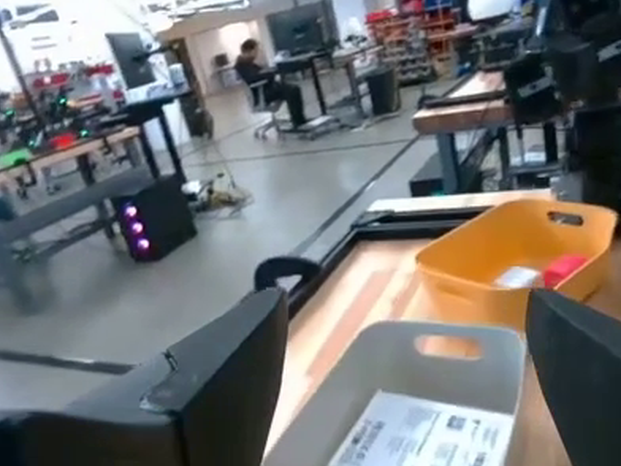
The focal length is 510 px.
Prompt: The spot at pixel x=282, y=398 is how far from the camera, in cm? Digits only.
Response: 53

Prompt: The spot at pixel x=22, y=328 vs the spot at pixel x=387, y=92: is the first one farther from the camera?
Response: No

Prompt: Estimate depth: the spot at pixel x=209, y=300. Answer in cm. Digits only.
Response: 285

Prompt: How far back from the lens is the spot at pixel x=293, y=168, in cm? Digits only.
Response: 452

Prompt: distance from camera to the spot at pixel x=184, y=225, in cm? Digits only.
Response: 385

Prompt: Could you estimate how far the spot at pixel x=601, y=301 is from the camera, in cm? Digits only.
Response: 52

